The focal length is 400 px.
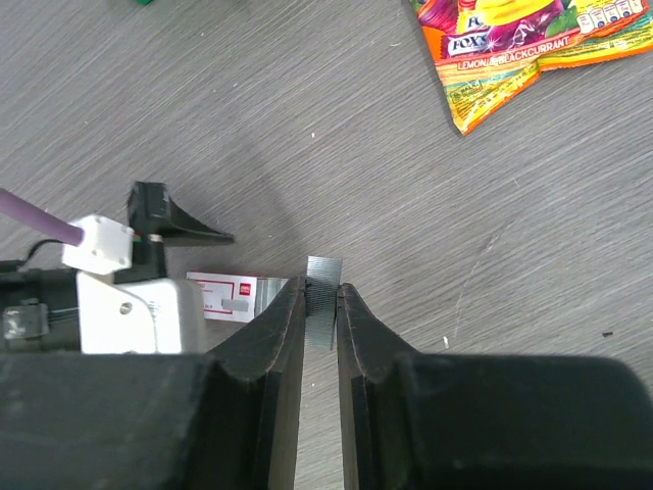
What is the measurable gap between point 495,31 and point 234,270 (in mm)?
268

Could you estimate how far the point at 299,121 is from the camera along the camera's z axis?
0.335 m

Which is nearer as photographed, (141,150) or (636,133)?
(636,133)

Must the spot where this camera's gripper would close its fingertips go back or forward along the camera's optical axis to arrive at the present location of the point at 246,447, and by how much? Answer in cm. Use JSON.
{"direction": "back", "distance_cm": 9.3}

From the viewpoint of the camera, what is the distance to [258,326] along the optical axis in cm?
9.9

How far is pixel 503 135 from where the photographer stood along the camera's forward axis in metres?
0.286

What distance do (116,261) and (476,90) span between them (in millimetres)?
249

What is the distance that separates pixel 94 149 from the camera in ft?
1.319

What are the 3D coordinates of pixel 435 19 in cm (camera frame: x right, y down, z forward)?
(7.6, -16.0, 28.3)

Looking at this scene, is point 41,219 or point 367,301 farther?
point 367,301

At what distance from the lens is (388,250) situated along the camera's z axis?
1.011 ft

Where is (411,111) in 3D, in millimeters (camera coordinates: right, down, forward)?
(64, -102, 307)

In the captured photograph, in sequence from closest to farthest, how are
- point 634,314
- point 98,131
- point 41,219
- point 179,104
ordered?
point 41,219
point 634,314
point 179,104
point 98,131

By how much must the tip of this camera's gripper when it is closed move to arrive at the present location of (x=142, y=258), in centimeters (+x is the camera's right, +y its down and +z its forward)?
(-7.6, -1.2, 1.8)

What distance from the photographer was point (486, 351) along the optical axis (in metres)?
0.284

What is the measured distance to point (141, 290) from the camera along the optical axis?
0.164m

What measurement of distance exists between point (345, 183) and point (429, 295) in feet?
0.357

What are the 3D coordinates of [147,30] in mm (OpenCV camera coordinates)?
(-178, -211, 389)

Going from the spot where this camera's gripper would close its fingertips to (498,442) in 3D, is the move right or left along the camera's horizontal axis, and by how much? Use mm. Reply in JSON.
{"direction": "right", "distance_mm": 16}

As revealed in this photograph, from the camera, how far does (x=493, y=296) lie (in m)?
0.284

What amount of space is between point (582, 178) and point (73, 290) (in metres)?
0.325

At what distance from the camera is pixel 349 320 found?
0.104 m

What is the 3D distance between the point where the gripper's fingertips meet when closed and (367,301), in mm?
167

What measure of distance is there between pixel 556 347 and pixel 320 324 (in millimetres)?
202

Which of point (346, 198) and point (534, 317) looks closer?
point (534, 317)

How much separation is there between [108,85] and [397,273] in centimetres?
34.4

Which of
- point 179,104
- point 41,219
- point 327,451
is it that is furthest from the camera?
point 179,104
